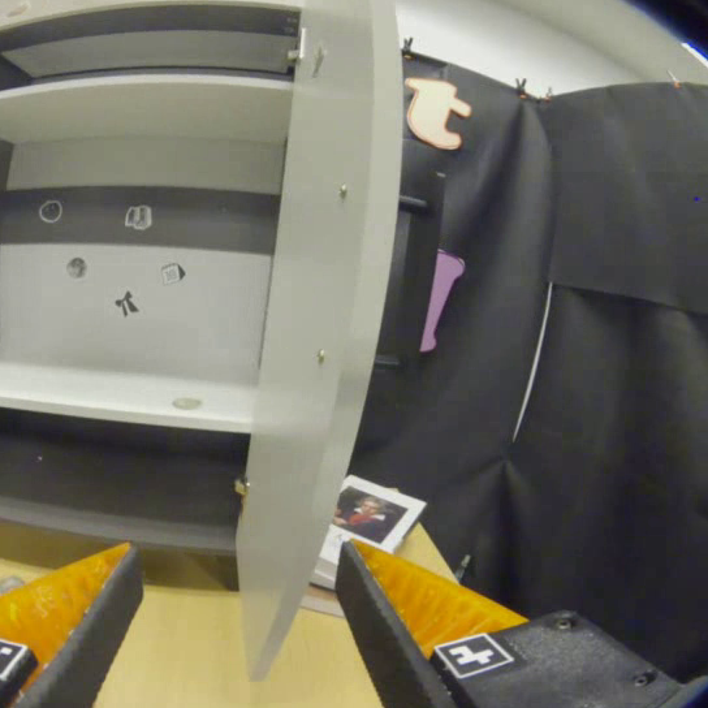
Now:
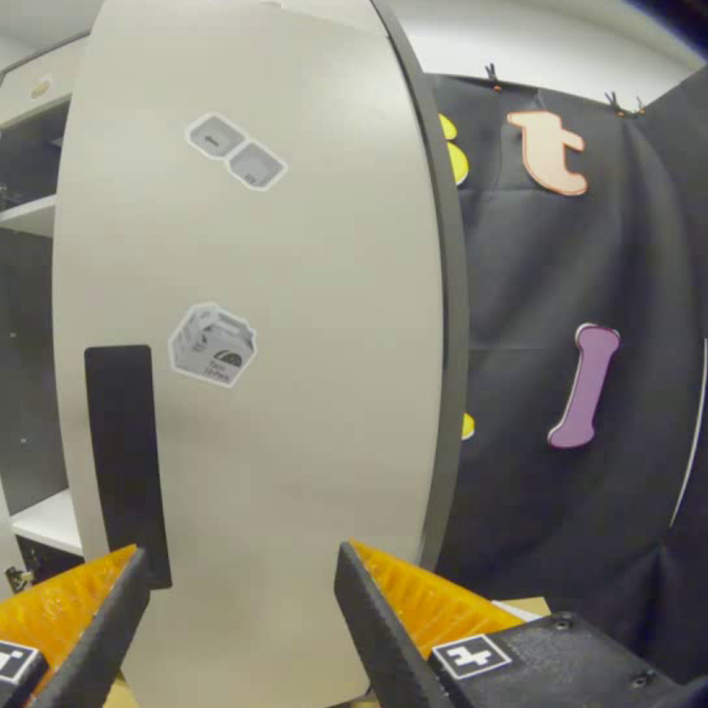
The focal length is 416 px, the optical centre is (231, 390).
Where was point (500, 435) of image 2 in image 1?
hidden
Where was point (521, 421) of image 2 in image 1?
hidden
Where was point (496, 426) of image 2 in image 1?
hidden
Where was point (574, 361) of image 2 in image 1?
[431, 283]
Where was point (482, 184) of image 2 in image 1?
hidden
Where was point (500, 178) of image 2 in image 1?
hidden
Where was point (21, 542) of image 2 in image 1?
out of view
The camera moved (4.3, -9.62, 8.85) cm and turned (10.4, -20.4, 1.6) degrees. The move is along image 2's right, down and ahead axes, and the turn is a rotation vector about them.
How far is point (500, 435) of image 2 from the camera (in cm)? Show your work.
Same point in image 1: hidden, so can't triangulate
Estimated depth ≈ 72.8 cm
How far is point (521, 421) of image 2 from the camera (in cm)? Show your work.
Same point in image 1: hidden, so can't triangulate
Estimated depth ≈ 70.7 cm
